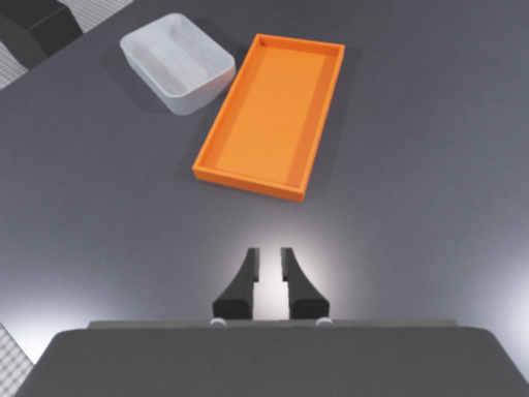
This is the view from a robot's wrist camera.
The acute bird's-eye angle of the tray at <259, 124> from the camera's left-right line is 73 degrees.
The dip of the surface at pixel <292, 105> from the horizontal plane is 0 degrees.
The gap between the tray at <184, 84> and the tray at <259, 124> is 5 millimetres.
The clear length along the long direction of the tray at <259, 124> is 246 millimetres.
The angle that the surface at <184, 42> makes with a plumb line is 90 degrees.
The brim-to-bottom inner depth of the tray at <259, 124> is 17 millimetres.
